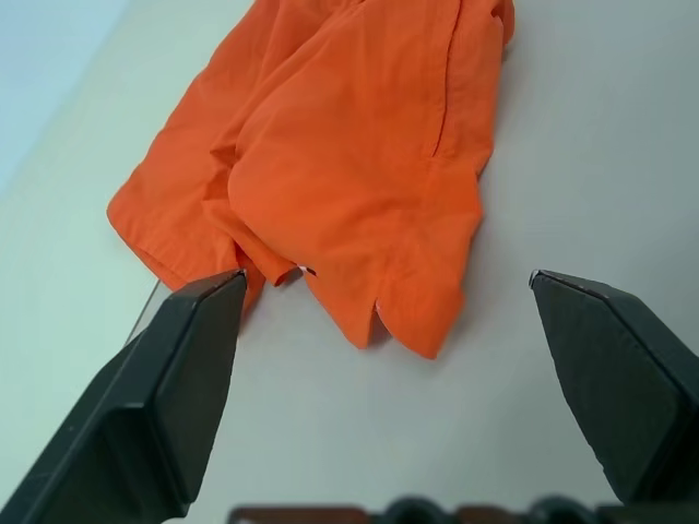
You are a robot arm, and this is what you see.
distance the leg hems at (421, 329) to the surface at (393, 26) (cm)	17.1
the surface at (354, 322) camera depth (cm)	20.6
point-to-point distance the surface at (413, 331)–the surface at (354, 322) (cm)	3.7
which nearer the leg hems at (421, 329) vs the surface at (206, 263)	leg hems at (421, 329)
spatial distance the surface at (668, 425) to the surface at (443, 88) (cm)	20.9
